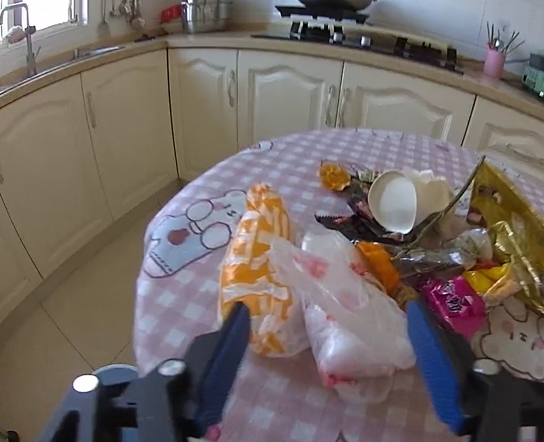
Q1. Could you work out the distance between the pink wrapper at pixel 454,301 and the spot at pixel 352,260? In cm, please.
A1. 7.0 cm

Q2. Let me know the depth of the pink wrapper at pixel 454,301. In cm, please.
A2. 16.3 cm

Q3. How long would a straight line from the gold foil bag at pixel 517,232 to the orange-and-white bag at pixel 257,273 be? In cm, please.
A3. 20.1 cm

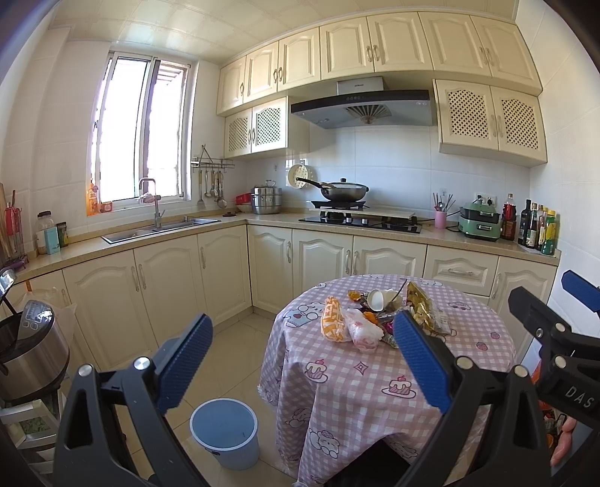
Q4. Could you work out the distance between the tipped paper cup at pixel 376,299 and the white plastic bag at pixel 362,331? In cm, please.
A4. 14.7 cm

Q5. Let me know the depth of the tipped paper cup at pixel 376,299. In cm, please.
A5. 51.8 cm

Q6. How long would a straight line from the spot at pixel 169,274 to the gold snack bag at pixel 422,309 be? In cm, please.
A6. 124.8 cm

